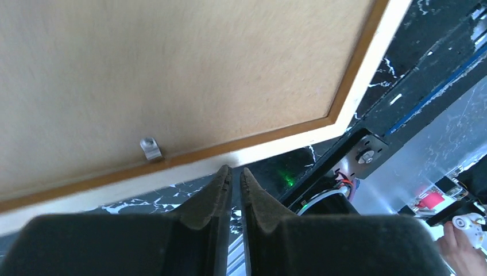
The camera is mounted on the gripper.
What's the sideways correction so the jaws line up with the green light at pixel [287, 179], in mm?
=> 50 right
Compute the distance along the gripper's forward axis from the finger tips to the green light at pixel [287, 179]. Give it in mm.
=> 43
